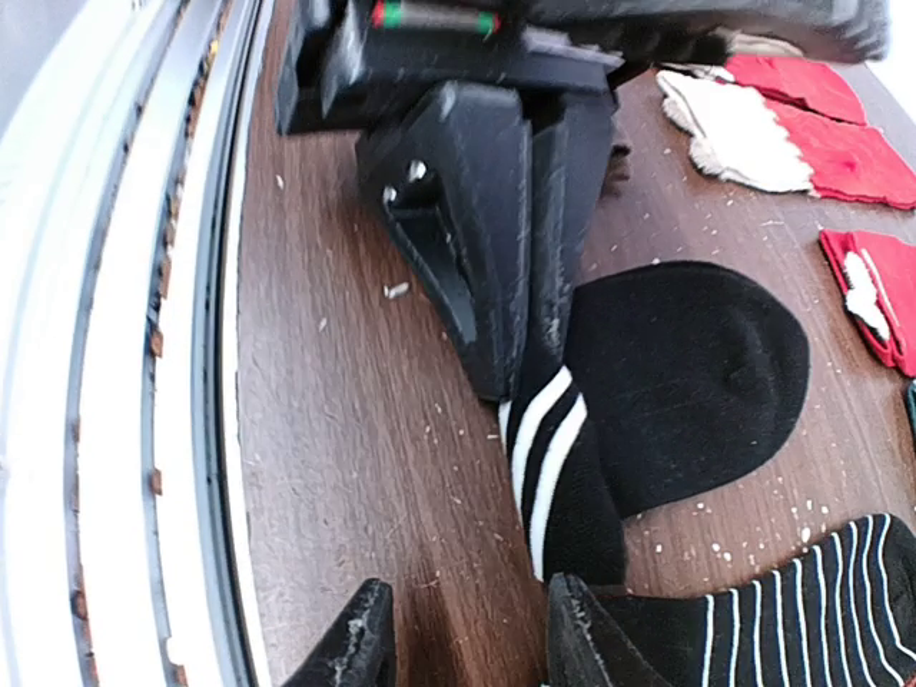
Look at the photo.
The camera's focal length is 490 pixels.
gripper translation to the black sock near (827,619):
right: 0.130 meters / down: 0.054 meters / forward: 0.009 meters
